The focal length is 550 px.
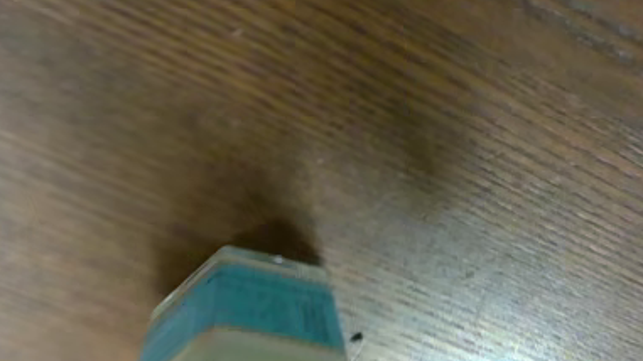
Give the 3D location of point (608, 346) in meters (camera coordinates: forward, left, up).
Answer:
(0.133, -0.069, -0.040)

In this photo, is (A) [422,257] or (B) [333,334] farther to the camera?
(A) [422,257]

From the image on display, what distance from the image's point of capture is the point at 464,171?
0.114 m

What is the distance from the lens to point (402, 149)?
0.365ft

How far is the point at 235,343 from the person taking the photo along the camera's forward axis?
0.084 m

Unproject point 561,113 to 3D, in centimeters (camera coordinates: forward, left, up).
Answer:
(11.2, -4.8, 1.3)

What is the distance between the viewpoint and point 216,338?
8.5cm

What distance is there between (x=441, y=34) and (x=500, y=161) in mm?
29

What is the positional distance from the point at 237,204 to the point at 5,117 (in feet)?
0.154

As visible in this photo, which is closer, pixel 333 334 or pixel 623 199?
pixel 333 334

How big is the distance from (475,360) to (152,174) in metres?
0.086

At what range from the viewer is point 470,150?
11.3cm

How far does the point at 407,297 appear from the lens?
0.123 metres

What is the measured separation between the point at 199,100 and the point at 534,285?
0.084 m

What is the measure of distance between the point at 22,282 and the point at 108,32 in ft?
0.186

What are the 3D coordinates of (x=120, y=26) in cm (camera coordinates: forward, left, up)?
(9.8, 3.6, 2.8)

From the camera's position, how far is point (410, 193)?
0.115 meters

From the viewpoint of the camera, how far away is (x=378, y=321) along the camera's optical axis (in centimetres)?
12.5

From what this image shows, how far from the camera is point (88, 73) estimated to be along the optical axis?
0.329ft

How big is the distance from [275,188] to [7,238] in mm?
57
